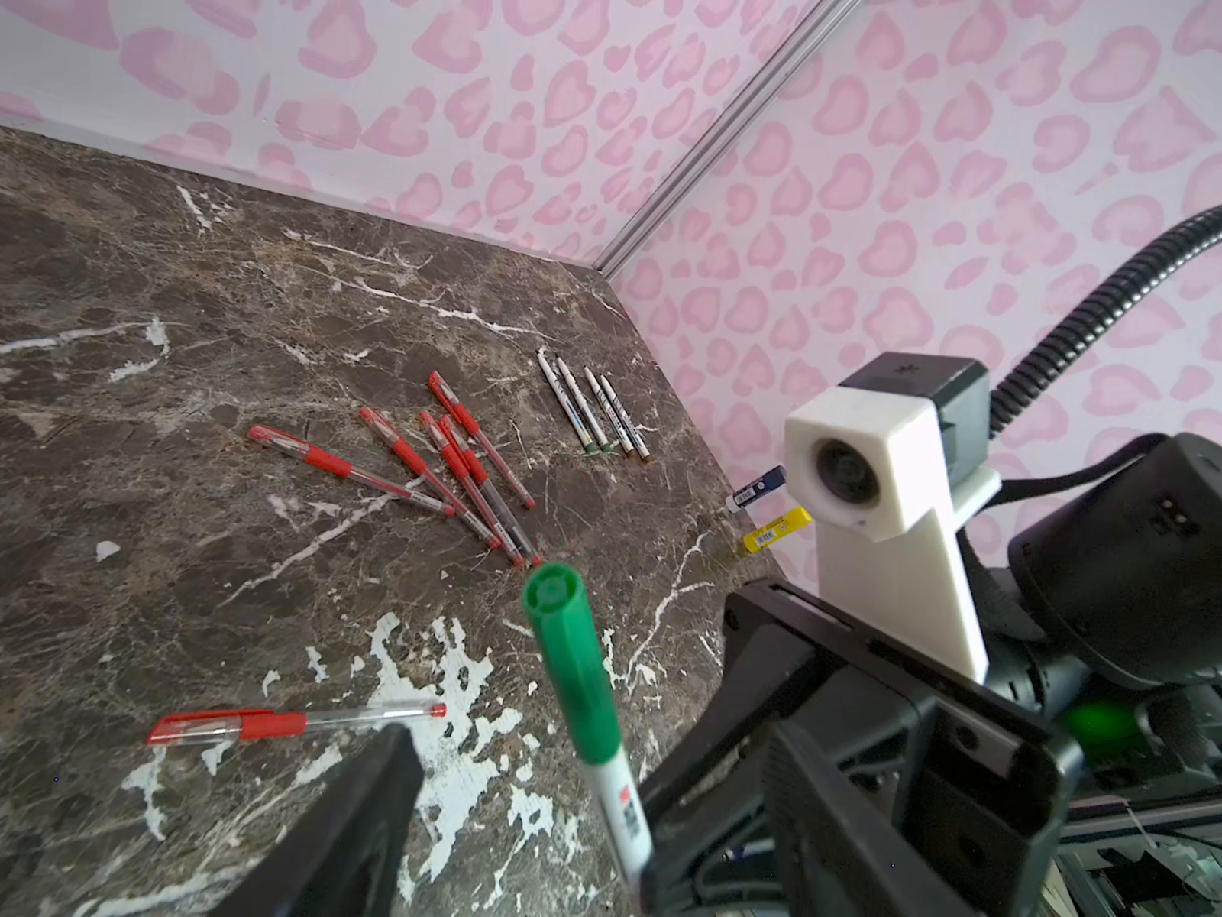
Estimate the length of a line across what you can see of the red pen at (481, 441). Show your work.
Actual size: about 14.8 cm
Endpoints: (430, 376), (533, 507)
Apparent size = sqrt((533 - 430)^2 + (507 - 376)^2) = 167 px
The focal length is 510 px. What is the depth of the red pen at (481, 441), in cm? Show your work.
Depth = focal length * actual size / apparent size = 510 * 14.8 / 167 = 45.2 cm
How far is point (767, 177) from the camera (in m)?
0.790
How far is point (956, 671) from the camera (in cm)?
15.2
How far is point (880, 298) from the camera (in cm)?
73.2
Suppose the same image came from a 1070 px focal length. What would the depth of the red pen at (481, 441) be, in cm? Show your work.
Depth = focal length * actual size / apparent size = 1070 * 14.8 / 167 = 94.8 cm
